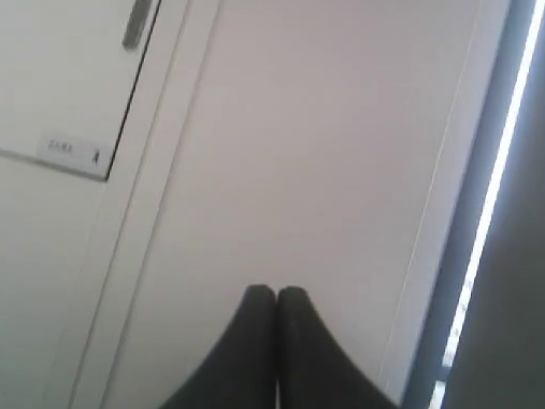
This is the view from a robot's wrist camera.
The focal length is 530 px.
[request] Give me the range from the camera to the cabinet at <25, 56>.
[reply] 104.8 cm
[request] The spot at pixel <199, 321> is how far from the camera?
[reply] 112.5 cm
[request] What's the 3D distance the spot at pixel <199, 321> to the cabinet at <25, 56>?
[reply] 63.9 cm
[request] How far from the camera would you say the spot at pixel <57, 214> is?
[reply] 107.4 cm
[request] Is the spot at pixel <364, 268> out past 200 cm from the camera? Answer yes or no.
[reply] No
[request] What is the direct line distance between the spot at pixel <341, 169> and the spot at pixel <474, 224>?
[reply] 31.1 cm
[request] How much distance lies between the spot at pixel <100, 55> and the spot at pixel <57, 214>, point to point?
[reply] 33.2 cm
